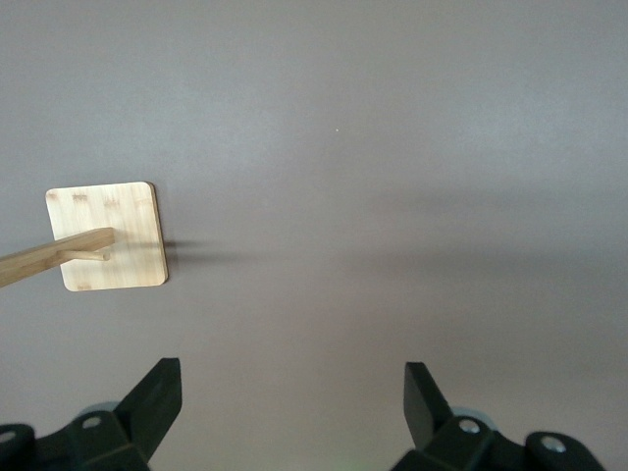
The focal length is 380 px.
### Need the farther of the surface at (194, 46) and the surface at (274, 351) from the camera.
surface at (274, 351)

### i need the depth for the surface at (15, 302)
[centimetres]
61.0

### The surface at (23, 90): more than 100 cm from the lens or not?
No.

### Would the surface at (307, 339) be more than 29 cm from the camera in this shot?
Yes.

